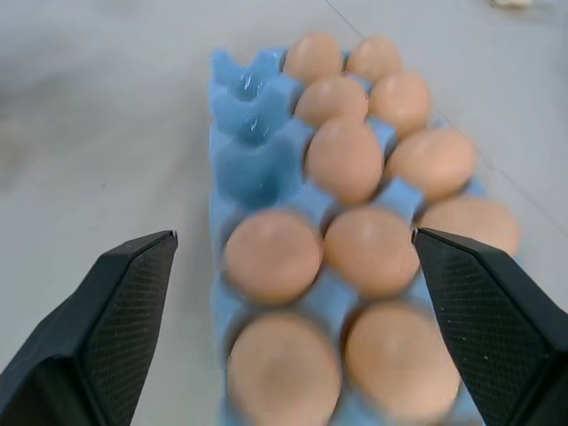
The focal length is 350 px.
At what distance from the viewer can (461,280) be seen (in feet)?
0.256

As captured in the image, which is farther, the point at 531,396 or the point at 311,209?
the point at 311,209

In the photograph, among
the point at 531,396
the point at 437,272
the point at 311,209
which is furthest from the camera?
the point at 311,209

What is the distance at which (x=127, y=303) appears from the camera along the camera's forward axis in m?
0.069

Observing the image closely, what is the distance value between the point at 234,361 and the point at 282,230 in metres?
0.059

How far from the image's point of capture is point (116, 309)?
0.064m

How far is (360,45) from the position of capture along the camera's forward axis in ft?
0.864

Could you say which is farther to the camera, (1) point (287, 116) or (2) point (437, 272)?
(1) point (287, 116)

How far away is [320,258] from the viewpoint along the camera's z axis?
162 millimetres

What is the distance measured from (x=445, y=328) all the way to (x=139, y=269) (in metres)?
0.073

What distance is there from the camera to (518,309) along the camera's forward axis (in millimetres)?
61

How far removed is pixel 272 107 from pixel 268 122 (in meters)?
0.012

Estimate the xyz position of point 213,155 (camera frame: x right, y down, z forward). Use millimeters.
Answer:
(-38, -34, 206)

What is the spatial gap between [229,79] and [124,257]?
0.211 metres

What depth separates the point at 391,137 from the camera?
0.719 feet

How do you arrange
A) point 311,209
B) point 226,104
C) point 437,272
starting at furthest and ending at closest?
point 226,104 → point 311,209 → point 437,272

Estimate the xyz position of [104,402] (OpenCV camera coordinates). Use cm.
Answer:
(-3.0, 3.3, 6.0)

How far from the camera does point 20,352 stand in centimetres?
5.6

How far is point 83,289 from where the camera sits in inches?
2.56

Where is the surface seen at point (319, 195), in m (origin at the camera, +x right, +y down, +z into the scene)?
(0.023, -0.009, 0.193)

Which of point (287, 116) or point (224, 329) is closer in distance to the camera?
point (224, 329)

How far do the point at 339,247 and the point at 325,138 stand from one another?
0.068 meters

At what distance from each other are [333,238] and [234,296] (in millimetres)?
53
